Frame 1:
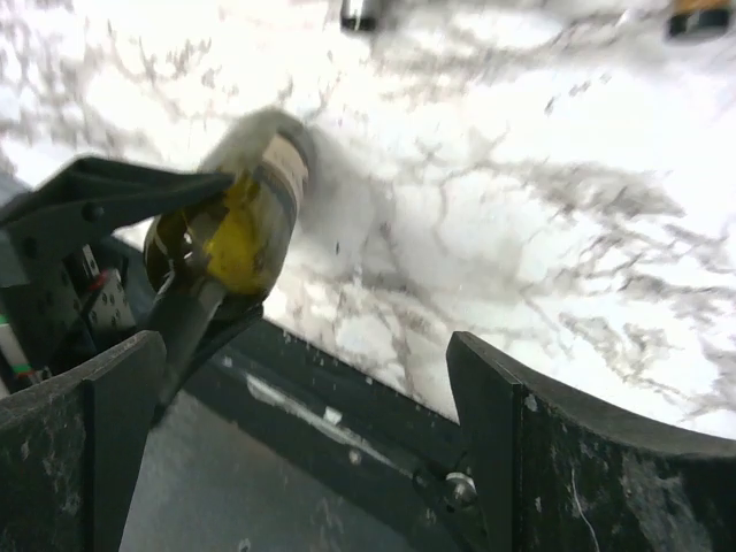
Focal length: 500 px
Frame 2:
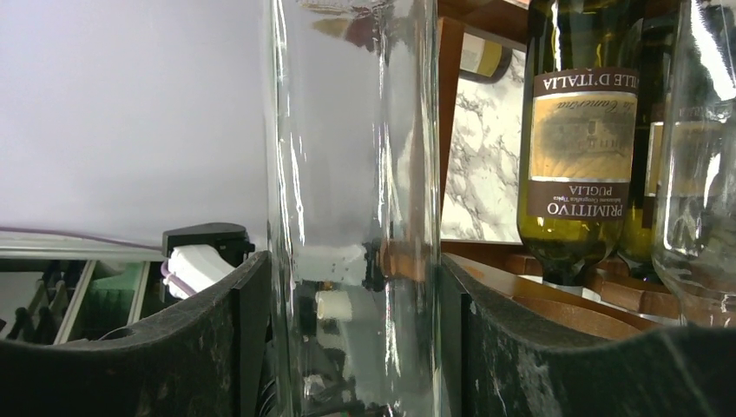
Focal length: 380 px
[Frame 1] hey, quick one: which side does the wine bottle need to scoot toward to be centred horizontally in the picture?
right
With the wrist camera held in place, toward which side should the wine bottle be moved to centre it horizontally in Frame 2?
left
